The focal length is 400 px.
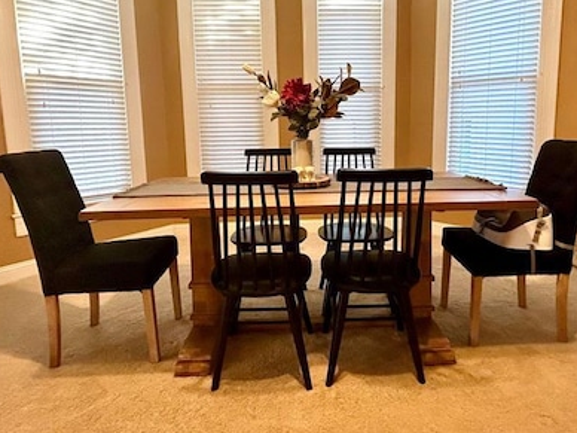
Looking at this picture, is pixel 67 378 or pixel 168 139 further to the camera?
pixel 168 139

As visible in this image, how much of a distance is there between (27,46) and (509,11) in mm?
3854

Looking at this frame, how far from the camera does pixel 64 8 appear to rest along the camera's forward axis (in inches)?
124

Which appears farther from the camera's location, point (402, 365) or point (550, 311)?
point (550, 311)

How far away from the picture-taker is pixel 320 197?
2007 mm

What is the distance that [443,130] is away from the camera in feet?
12.4

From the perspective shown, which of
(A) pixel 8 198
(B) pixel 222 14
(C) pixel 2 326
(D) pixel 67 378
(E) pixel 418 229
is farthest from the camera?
(B) pixel 222 14

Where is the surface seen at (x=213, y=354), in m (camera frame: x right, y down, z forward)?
(-0.34, 0.64, 2.02)

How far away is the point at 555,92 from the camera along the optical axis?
9.66 feet

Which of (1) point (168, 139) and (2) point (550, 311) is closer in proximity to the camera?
(2) point (550, 311)

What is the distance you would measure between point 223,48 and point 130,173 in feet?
4.98

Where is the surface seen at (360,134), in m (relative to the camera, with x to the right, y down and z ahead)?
(0.78, -0.88, 4.10)

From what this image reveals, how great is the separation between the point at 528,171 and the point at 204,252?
2.79 meters

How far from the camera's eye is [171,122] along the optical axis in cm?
409

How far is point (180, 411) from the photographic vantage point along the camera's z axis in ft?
5.81

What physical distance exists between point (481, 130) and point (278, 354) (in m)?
2.75

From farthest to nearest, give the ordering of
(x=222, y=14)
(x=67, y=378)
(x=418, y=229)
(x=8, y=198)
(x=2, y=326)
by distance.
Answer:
(x=222, y=14), (x=8, y=198), (x=2, y=326), (x=67, y=378), (x=418, y=229)

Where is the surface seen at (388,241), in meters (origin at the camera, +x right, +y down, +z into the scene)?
(0.69, 0.16, 2.68)

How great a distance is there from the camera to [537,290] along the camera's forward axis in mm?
2669

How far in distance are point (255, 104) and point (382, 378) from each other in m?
2.96

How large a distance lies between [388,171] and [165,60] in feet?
10.6

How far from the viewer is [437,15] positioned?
11.6ft

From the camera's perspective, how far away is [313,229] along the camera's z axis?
4.25 meters
